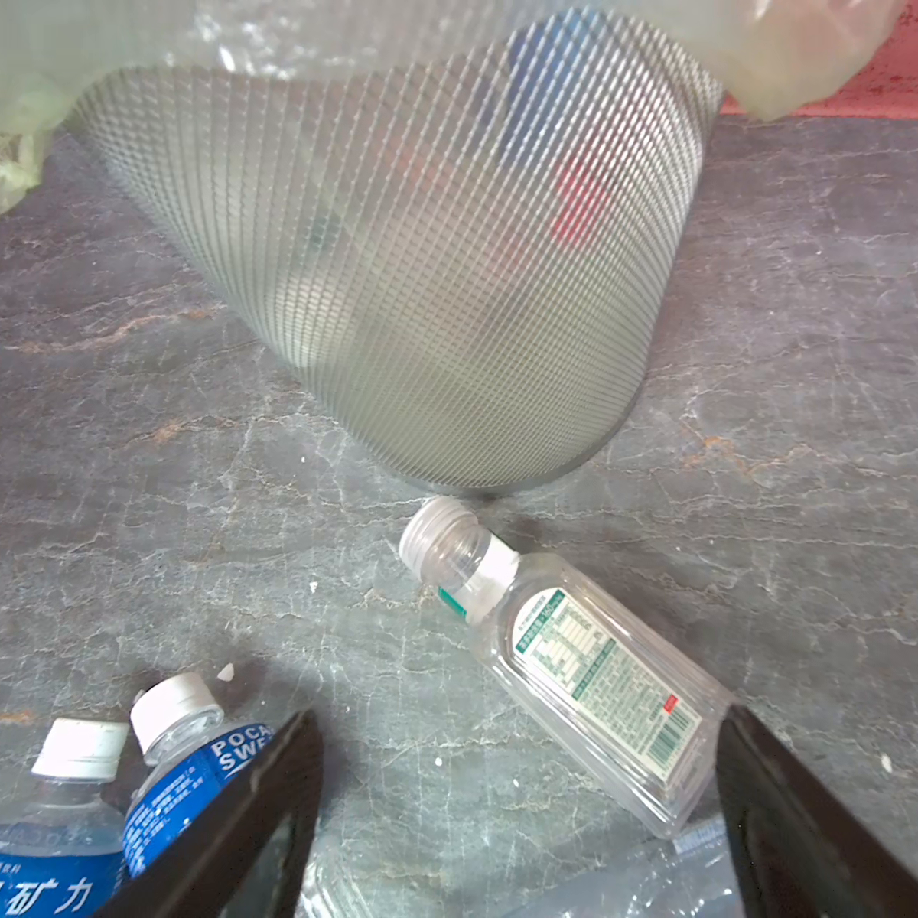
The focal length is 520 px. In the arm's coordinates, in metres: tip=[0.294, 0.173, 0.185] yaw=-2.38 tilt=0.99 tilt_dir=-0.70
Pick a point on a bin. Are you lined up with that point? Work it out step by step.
Bin: pixel (462, 278)
Spot straight below the gripper: (564, 750)
Error right in the image ≈ -0.013 m
Error up in the image ≈ 0.114 m
Image right, in the arm's axes = (cos(yaw), sin(yaw)) = (cos(-2.38), sin(-2.38)) = (-0.724, -0.690)
Image up, in the arm's axes = (-sin(yaw), cos(yaw)) = (0.690, -0.724)
Move = error right × image right + error up × image up = -0.013 × (-0.724, -0.690) + 0.114 × (0.690, -0.724) = (0.088, -0.074) m
Target = tip + move = (0.294, 0.173) + (0.088, -0.074) = (0.382, 0.099) m
Length of the move = √(0.088² + (-0.074)²) = 0.115 m
Lined up (within 0.02 m)? 0.115 ≥ 0.02, so no
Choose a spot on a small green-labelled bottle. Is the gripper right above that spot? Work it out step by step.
Small green-labelled bottle: pixel (588, 675)
Spot straight below the gripper: (564, 750)
Error right in the image ≈ 0.014 m
Error up in the image ≈ 0.024 m
Image right, in the arm's axes = (cos(yaw), sin(yaw)) = (cos(-2.38), sin(-2.38)) = (-0.724, -0.690)
Image up, in the arm's axes = (-sin(yaw), cos(yaw)) = (0.690, -0.724)
Move = error right × image right + error up × image up = 0.014 × (-0.724, -0.690) + 0.024 × (0.690, -0.724) = (0.006, -0.027) m
Target = tip + move = (0.294, 0.173) + (0.006, -0.027) = (0.300, 0.146) m
Length of the move = √(0.006² + (-0.027)²) = 0.028 m
Lined up (within 0.02 m)? 0.028 ≥ 0.02, so no
